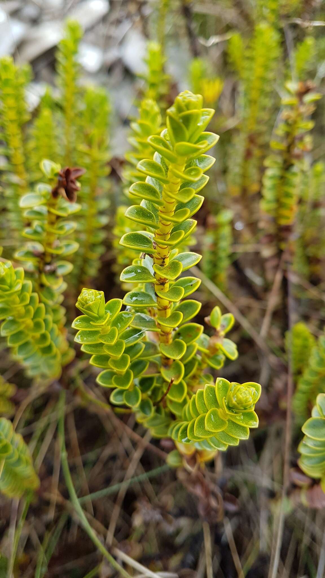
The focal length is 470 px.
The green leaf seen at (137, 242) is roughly 0.2in across.
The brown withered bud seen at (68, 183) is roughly 0.4in across.
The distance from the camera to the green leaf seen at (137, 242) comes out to 5.9in.
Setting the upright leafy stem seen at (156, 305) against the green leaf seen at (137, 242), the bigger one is the upright leafy stem.
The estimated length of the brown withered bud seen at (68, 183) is 0.6in.
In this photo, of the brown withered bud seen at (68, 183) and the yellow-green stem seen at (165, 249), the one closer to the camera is the yellow-green stem.
